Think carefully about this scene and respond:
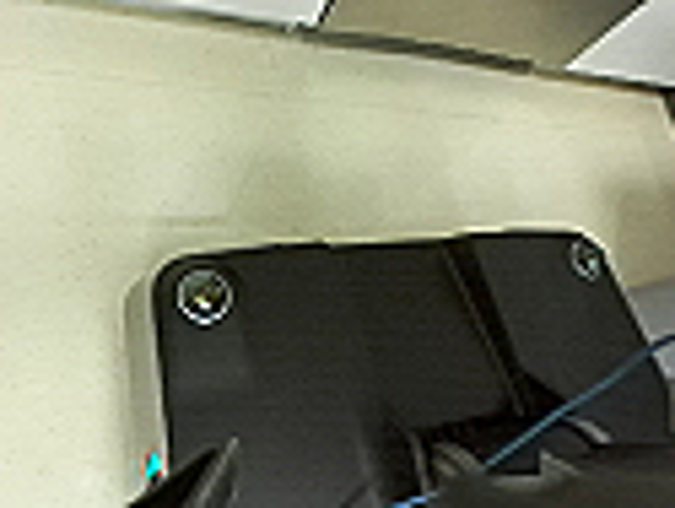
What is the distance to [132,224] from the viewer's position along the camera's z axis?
774 mm

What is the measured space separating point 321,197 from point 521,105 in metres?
0.62

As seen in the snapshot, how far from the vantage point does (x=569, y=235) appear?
0.73 m

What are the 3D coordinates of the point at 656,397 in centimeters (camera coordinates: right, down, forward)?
(41.5, 18.8, 67.2)

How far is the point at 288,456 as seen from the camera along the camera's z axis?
46.6 cm

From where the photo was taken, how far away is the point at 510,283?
25.83 inches

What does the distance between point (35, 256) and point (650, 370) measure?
884 mm

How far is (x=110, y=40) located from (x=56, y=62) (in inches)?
4.14

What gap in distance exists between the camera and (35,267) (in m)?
0.70

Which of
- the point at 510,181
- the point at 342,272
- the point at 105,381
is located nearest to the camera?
the point at 342,272

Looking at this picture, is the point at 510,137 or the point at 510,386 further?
the point at 510,137

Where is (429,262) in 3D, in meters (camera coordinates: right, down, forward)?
(0.124, 0.011, 0.680)

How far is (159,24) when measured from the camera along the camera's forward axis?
91.2cm

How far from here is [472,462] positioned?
420mm

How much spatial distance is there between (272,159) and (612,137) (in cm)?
94.2

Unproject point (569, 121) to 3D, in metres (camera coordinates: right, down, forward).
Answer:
(0.585, -0.336, 1.289)

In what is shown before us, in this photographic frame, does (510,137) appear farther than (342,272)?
Yes

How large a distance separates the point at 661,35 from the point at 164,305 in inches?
47.42

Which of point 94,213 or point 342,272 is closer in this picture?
point 342,272

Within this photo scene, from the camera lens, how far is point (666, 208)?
1.33m

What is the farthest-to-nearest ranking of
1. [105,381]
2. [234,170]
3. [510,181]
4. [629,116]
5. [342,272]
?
[629,116] → [510,181] → [234,170] → [105,381] → [342,272]

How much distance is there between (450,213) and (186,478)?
0.98 meters

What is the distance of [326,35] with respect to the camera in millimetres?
1067
